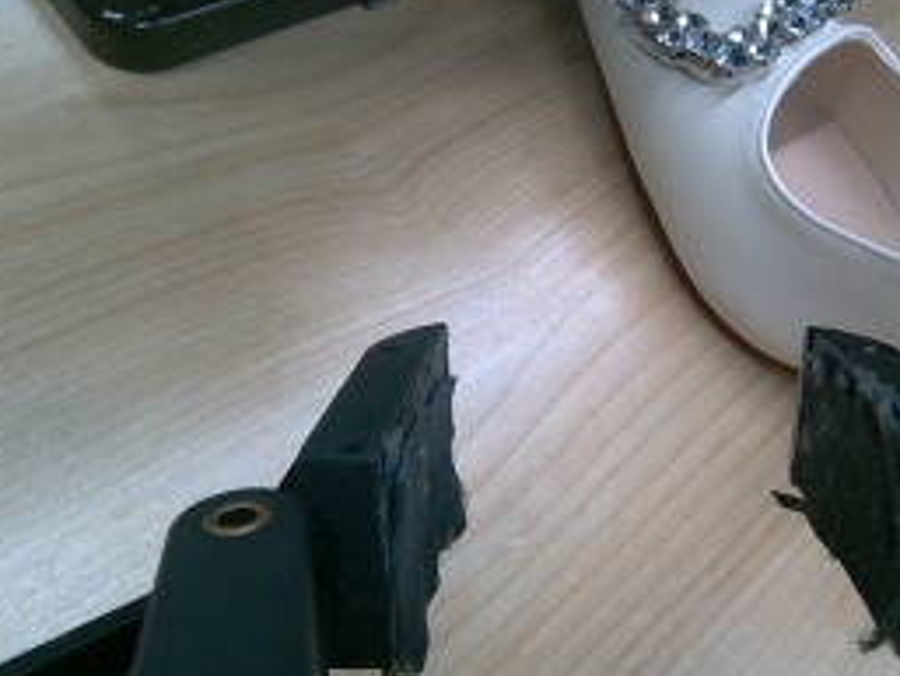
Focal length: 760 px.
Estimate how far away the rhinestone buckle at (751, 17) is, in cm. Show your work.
Real size ≈ 4.9 cm
Opposite edges: (628, 17), (828, 17)
Size in pixels = 828 - 628 = 200 px
Depth = focal length · real size / size in pixels = 760 · 4.9 / 200 = 18.6 cm
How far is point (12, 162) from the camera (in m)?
0.15
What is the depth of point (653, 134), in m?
0.18
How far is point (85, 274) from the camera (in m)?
0.15
